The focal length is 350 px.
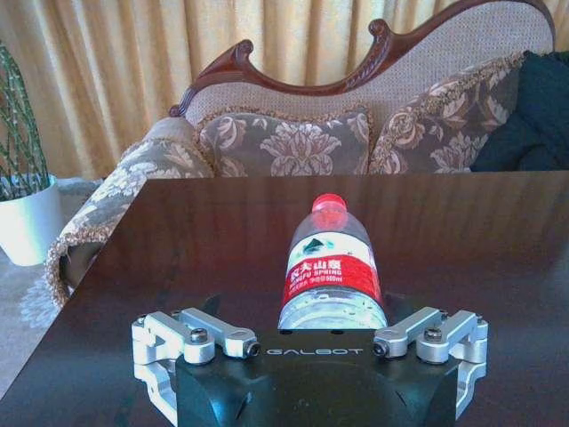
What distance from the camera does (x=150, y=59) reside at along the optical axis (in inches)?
75.26

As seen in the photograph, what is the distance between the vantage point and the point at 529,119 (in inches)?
44.14

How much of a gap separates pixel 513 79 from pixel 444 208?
1219 millimetres

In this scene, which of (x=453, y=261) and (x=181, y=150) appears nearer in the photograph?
(x=453, y=261)

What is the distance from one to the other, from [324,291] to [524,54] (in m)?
1.396

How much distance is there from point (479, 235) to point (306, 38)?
1.852m

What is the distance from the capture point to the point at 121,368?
0.228 m

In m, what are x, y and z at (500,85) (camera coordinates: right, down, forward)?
(0.809, -0.496, 1.309)

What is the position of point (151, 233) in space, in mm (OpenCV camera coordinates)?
(-139, 16, 363)

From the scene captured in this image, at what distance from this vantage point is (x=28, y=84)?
6.283 feet

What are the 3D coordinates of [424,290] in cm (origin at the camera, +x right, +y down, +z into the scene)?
(11.3, 6.0, 28.6)

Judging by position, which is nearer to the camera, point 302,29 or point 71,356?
point 71,356

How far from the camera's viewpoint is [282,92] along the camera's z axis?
1.523 metres

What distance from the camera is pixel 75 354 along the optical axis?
0.237m

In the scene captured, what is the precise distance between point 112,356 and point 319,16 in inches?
80.30

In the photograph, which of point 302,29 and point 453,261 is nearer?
point 453,261

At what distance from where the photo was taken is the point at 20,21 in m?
1.768

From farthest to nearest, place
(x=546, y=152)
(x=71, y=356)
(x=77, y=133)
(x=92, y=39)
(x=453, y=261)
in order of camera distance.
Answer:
(x=77, y=133) > (x=92, y=39) > (x=546, y=152) > (x=453, y=261) > (x=71, y=356)

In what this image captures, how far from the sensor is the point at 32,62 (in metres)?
1.867

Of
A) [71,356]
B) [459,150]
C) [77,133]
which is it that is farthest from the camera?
[77,133]

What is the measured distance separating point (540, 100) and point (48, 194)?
1943 millimetres

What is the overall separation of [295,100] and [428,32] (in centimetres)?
63.0

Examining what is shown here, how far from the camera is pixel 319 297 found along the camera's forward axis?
0.644 ft
